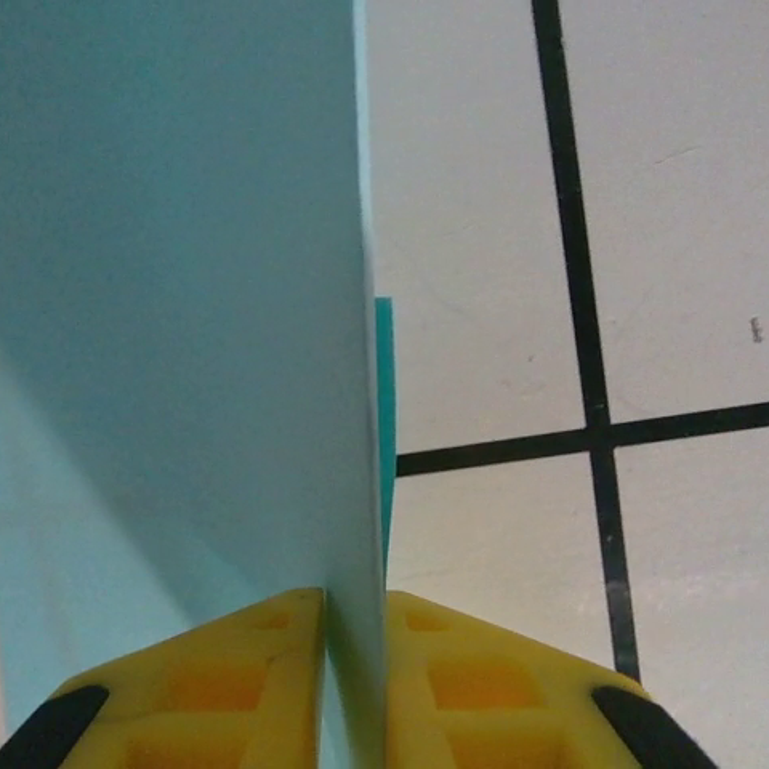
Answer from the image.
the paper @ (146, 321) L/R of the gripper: Left.
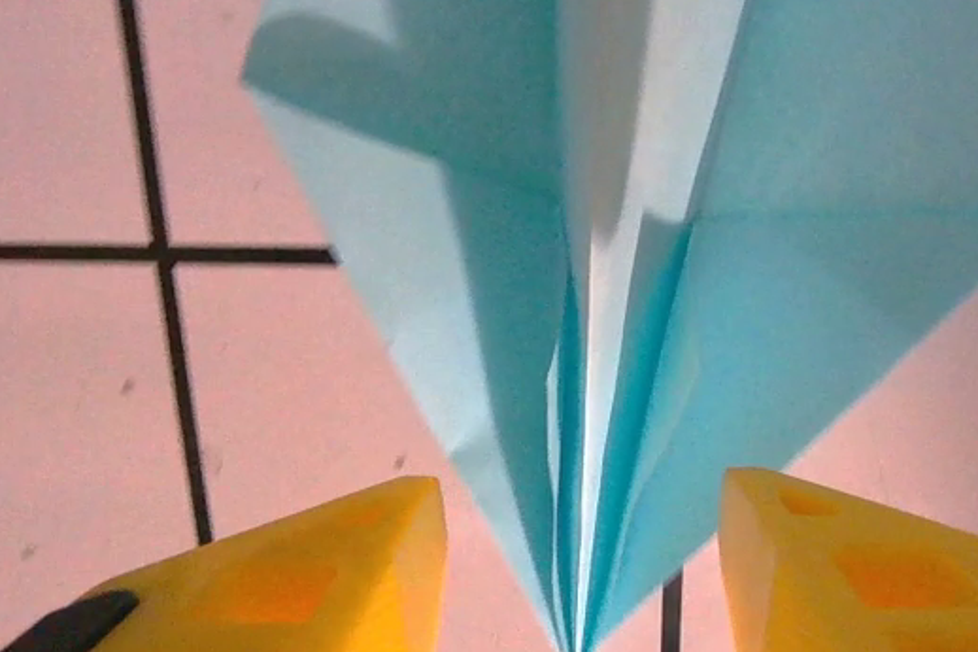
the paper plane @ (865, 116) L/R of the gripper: Right.
